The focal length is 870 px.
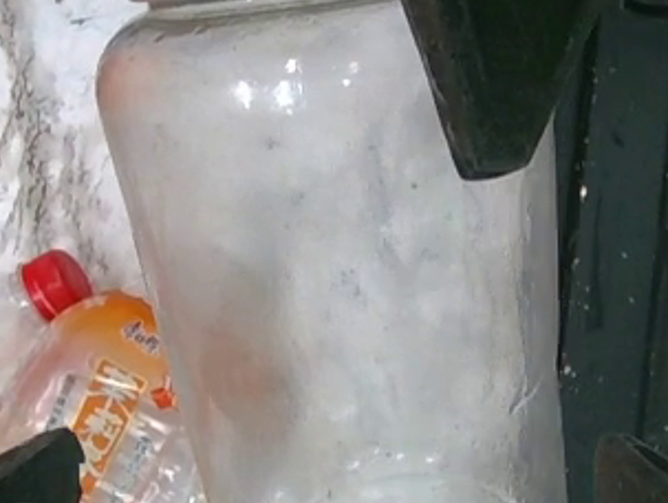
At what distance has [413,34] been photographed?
0.108 meters

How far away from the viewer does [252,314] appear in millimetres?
131

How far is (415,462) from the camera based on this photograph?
0.434 feet

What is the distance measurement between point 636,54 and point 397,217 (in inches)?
14.02

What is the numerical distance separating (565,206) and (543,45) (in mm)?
324

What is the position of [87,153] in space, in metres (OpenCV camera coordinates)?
(-0.126, -0.049, 0.455)

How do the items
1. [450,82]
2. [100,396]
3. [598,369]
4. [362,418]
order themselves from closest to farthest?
[450,82]
[362,418]
[100,396]
[598,369]

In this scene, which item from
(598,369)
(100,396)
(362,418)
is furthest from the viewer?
(598,369)

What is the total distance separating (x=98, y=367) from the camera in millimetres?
361

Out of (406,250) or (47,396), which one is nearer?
(406,250)

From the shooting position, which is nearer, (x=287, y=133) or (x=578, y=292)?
(x=287, y=133)

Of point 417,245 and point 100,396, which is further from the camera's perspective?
point 100,396

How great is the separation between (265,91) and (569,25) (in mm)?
40

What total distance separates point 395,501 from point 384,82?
0.209 ft

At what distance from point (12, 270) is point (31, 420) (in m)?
0.107

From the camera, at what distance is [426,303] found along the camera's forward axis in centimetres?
12.7

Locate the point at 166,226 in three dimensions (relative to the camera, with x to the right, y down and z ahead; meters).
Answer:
(-0.026, -0.004, 0.135)

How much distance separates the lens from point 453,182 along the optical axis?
0.409ft

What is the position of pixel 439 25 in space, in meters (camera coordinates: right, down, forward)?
(0.012, -0.026, 0.104)

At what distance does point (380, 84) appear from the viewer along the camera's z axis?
11.9cm

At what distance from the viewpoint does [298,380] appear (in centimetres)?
13.2

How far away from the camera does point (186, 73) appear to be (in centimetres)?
12.2
